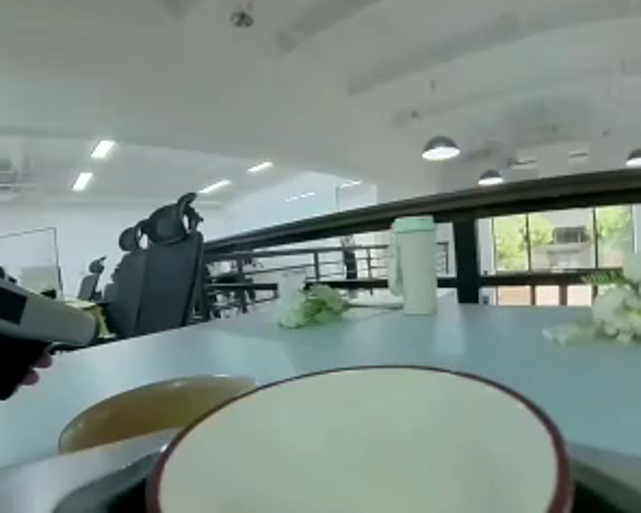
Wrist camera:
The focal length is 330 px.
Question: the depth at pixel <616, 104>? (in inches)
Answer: 147.8 in.

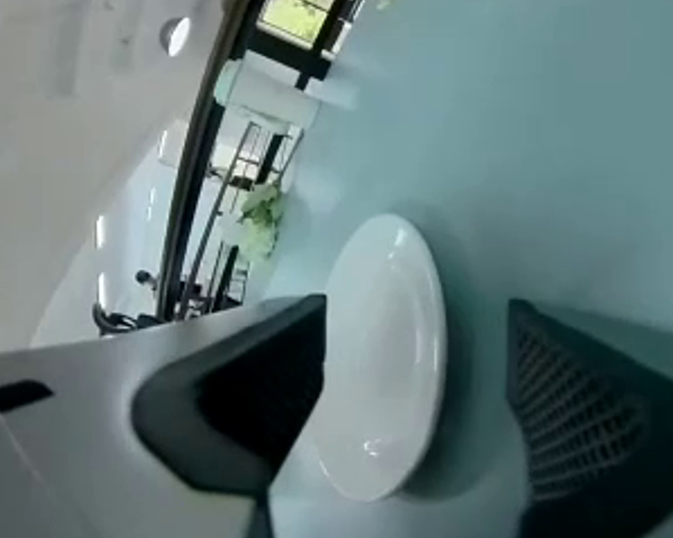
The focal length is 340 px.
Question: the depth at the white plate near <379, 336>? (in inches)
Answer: 8.1 in.

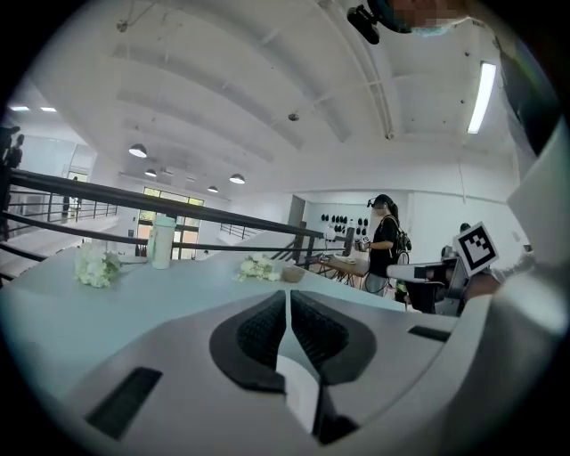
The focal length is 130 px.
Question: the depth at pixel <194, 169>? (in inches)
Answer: 194.0 in.

